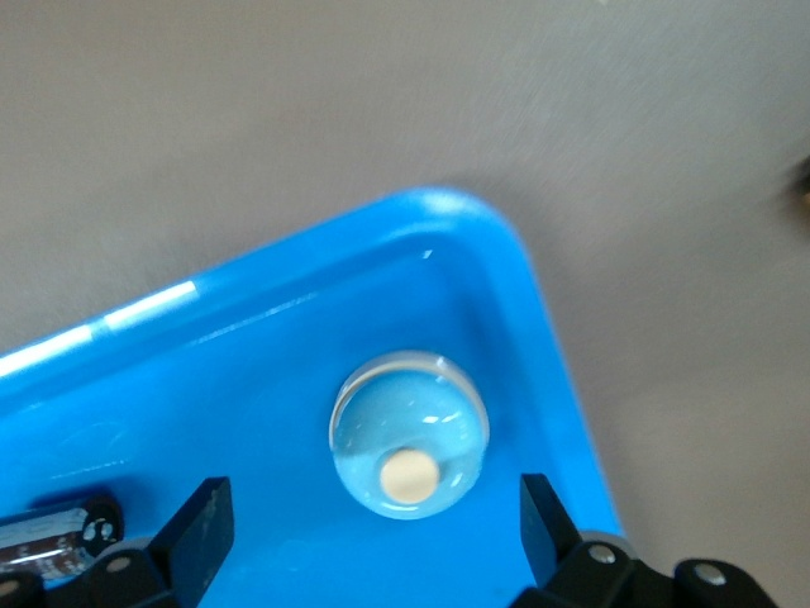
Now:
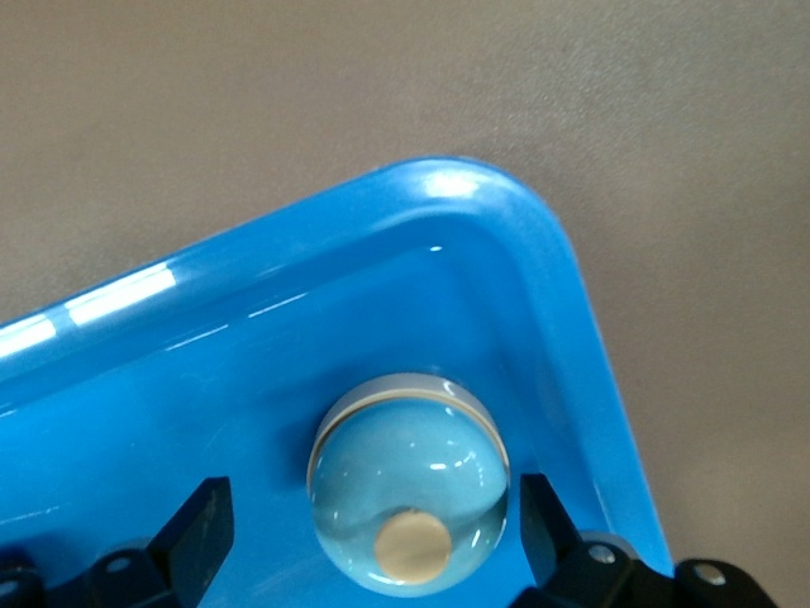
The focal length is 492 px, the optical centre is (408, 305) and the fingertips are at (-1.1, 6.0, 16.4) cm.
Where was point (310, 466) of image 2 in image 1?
[332, 421]
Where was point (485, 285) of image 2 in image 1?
[466, 283]
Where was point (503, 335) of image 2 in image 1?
[480, 322]
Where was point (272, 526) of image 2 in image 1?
[302, 470]
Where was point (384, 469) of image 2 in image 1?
[388, 421]
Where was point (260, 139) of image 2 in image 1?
[293, 171]
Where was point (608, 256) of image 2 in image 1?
[561, 262]
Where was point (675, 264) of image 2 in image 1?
[614, 267]
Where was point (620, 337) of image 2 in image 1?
[569, 324]
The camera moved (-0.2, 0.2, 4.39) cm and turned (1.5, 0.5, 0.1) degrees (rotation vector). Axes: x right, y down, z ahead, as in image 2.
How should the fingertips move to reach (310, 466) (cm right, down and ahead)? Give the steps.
Match in image 1: (332, 421)
Lens distortion: small
Corrected for the turn = (332, 421) rotated by (-1.5, -0.5, -0.1) degrees = (327, 435)
Disparity in y = 435 - 466 = -31 px
Pixels from centre = 435 - 305 = 130 px
Depth = (focal length * move down - pixels from centre * move ahead) / disparity = (492 * 0.2 - 130 * 4.39) / (-31) = (98.4 - 570.7) / (-31) = -472.3 / (-31) = 15.2 cm
Right of the camera = (x - centre x) * depth / focal length = (310 - 408) * 15.2 / 492 = -3.0 cm
Down from the camera = (y - centre y) * depth / focal length = (466 - 305) * 15.2 / 492 = 5.0 cm
Offset = (right, down, depth) - fingertips = (-3.0, 5.0, 15.2) - (-1.1, 6.0, 16.4) = (-1.9, -1.0, -1.2) cm
Is that point where the fingertips would close? maybe
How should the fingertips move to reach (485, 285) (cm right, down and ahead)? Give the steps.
Match in image 1: (466, 283)
Lens distortion: small
Corrected for the turn = (466, 283) rotated by (-1.5, -0.5, -0.1) degrees = (462, 296)
Disparity in x = 462 - 485 = -23 px
Pixels from centre = 462 - 408 = 54 px
Depth = (focal length * move right - pixels from centre * move ahead) / disparity = (492 * (-0.2) - 54 * 4.39) / (-23) = (-98.4 - 237.06) / (-23) = -335.46 / (-23) = 14.6 cm
Right of the camera = (x - centre x) * depth / focal length = (485 - 408) * 14.6 / 492 = 2.3 cm
Down from the camera = (y - centre y) * depth / focal length = (285 - 305) * 14.6 / 492 = -0.6 cm
Offset = (right, down, depth) - fingertips = (2.3, -0.6, 14.6) - (-1.1, 6.0, 16.4) = (3.4, -6.6, -1.8) cm
Is that point where the fingertips would close? no
